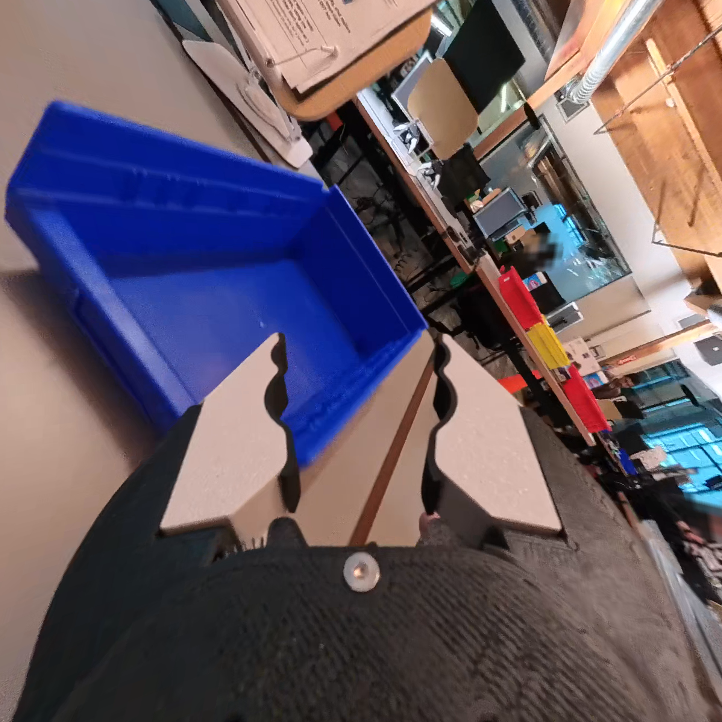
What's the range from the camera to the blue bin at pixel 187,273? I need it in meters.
around 0.276 m
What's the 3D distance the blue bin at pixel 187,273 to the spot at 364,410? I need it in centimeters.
around 24.0 cm
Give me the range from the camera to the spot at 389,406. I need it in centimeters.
around 43.1 cm
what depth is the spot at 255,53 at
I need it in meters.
around 0.407 m
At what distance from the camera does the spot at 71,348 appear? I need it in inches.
around 7.5 in
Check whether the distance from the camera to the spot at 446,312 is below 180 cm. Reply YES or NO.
NO
